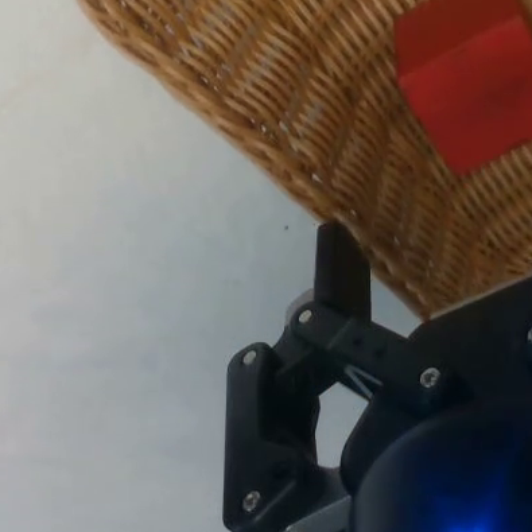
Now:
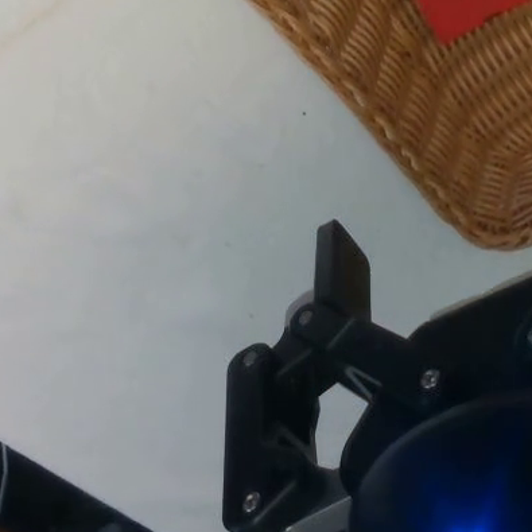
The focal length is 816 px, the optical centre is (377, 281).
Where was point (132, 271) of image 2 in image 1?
[92, 393]
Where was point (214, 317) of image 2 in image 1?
[189, 436]
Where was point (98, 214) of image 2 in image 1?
[49, 337]
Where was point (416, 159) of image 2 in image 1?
[423, 292]
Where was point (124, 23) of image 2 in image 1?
[67, 136]
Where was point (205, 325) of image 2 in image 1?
[179, 444]
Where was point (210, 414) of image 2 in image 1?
[189, 530]
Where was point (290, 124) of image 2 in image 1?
[270, 238]
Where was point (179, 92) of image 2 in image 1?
[138, 207]
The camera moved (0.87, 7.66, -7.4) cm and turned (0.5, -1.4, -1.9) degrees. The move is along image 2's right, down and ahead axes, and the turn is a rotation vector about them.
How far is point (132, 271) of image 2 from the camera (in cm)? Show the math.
Same point in image 1: (92, 393)
Lens distortion: small
Corrected for the turn = (92, 393) rotated by (-0.5, 1.4, 1.9) degrees = (110, 390)
Shift in y = 390 - 271 = 119 px
Pixels from centre = 390 - 281 = 109 px
Depth = (focal length × move down - pixels from centre × move ahead) / shift = (816 × 7.66 - 109 × (-7.4)) / 119 = (6250.56 - (-806.6)) / 119 = 7057.16 / 119 = 59.3 cm
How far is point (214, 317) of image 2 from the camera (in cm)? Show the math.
Same point in image 1: (189, 436)
Lens distortion: small
Corrected for the turn = (189, 436) rotated by (-0.5, 1.4, 1.9) degrees = (204, 437)
Shift in y = 437 - 317 = 120 px
Pixels from centre = 437 - 281 = 156 px
Depth = (focal length × move down - pixels from centre × move ahead) / shift = (816 × 7.66 - 156 × (-7.4)) / 120 = (6250.56 - (-1154.4)) / 120 = 7404.96 / 120 = 61.7 cm
